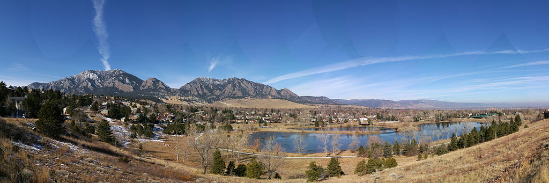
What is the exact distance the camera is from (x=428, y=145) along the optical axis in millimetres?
65125

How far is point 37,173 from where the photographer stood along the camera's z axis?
31.9 ft

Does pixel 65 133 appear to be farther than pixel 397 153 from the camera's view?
No

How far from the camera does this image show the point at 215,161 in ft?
100

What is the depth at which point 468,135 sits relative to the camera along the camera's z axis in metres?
59.6

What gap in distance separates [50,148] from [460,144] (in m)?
81.1

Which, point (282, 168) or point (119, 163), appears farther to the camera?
point (282, 168)

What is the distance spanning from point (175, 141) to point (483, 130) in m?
98.3

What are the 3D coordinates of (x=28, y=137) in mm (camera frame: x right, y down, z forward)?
(-17744, 3321, 16234)

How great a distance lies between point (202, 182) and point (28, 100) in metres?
61.7

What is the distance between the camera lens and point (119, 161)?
65.7 feet

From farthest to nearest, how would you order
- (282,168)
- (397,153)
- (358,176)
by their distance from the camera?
(397,153)
(282,168)
(358,176)

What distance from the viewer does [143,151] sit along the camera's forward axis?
179 ft

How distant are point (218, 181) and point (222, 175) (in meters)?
9.00

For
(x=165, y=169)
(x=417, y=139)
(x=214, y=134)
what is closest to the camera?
(x=165, y=169)

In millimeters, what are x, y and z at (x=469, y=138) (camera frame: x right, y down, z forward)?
(50423, 12173, 58156)

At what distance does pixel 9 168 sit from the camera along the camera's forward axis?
9.31 m

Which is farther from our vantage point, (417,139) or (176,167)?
(417,139)

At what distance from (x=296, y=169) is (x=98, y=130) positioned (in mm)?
46363

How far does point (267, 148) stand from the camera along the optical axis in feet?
202

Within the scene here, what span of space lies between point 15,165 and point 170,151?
5390 centimetres

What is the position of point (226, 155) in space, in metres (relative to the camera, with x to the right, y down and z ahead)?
(-13.13, 17.60, 61.66)

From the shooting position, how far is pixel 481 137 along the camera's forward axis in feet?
211
